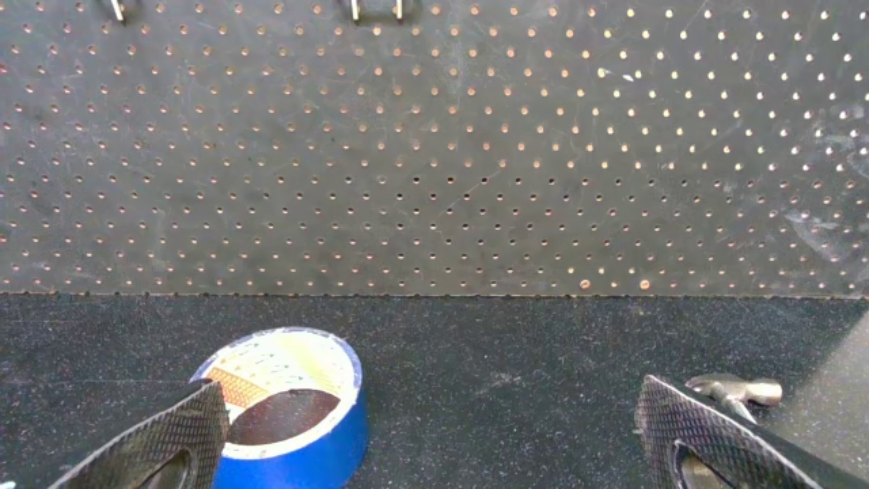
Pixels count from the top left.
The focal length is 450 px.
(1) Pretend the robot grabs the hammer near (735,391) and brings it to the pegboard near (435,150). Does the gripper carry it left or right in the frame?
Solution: left
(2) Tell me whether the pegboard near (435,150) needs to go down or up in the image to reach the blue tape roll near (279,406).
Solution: down
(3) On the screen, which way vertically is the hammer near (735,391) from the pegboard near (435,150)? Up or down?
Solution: down
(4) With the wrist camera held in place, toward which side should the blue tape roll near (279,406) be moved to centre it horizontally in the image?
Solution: right
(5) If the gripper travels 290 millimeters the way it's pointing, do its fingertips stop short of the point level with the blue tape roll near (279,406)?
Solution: No
